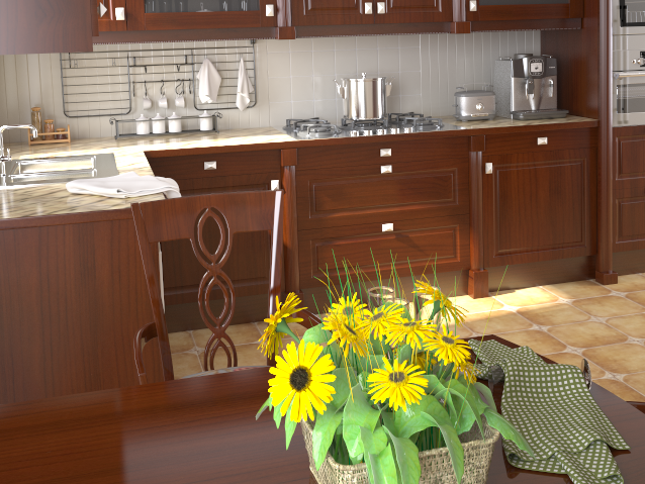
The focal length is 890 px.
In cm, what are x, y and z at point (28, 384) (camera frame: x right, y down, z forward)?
(-81, 39, 262)

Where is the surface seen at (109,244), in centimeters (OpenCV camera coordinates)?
(-60, 0, 258)

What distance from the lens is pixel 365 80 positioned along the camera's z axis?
13.6ft

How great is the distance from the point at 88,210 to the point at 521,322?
209 centimetres

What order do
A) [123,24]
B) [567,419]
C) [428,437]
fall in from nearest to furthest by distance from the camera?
[428,437] → [567,419] → [123,24]

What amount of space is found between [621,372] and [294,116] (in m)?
2.03

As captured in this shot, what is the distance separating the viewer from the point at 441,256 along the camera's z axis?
423cm

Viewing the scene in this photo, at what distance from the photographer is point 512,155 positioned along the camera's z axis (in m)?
4.21

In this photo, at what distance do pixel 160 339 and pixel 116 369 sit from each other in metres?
0.74

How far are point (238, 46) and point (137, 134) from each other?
0.64 m

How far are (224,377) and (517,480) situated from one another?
537 millimetres

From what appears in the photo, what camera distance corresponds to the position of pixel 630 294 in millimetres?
4233

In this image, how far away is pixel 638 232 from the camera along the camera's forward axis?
14.7 ft

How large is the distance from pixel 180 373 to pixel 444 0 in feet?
6.68

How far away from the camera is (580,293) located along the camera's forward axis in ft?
14.1

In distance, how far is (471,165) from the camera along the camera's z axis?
415 centimetres

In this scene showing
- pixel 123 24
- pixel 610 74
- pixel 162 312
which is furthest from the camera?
pixel 610 74

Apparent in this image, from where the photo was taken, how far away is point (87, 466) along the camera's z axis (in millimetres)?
1215

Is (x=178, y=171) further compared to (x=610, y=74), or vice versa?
(x=610, y=74)

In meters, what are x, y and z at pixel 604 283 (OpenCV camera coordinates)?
(1.38, 0.20, 4.39)

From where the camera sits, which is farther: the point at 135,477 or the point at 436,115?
the point at 436,115

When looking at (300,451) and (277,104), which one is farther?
(277,104)

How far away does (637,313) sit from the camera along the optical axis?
13.0 ft
